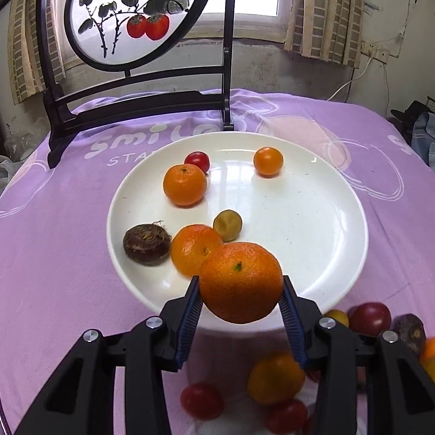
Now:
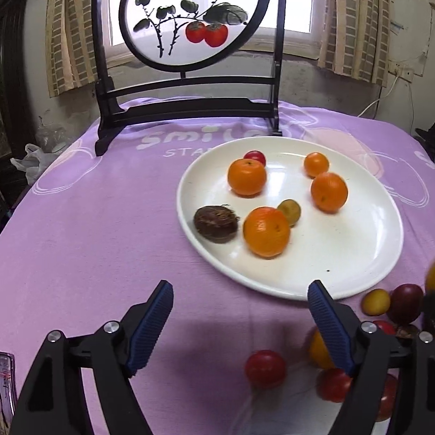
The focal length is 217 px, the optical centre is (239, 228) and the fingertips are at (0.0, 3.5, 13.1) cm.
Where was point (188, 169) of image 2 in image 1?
[122, 183]
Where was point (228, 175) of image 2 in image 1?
[163, 185]
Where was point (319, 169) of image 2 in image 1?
[271, 166]
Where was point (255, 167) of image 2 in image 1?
[191, 174]
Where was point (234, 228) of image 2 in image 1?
[165, 249]
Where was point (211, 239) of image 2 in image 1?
[141, 263]
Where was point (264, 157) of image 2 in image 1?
[207, 158]
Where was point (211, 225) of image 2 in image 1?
[137, 250]
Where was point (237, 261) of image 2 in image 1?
[167, 288]
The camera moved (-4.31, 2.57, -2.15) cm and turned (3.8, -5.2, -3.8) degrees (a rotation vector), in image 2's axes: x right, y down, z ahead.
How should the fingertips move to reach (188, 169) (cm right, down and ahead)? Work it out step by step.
Same point in image 1: (122, 183)
Lens distortion: too large to triangulate
Depth ≈ 23.9 cm
Right of the camera ≈ -5.9 cm
Down from the camera ≈ -6.8 cm
Offset = (right, down, depth) - fingertips = (-5.9, -6.8, 23.9) - (0.0, 3.5, 13.1) = (-5.9, -10.3, 10.8) cm
Between the fingers? no
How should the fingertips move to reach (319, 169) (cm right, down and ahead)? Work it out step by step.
Same point in image 1: (271, 166)
Lens distortion: too large to triangulate
Depth ≈ 27.0 cm
Right of the camera ≈ 10.7 cm
Down from the camera ≈ -8.0 cm
Offset = (right, down, depth) - fingertips = (10.7, -8.0, 27.0) - (0.0, 3.5, 13.1) = (10.7, -11.5, 13.9) cm
Between the fingers? no
